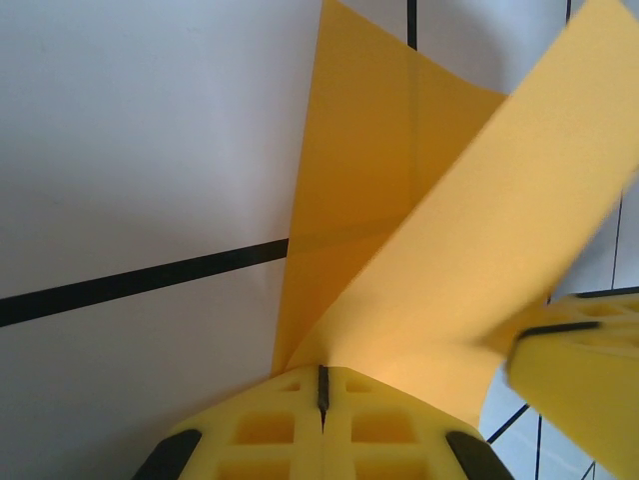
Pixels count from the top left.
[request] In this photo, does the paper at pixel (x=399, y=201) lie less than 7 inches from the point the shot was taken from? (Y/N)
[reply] Y
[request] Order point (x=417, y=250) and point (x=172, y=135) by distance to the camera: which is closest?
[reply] point (x=172, y=135)
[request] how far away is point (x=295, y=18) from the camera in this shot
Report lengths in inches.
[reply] ~3.1 inches
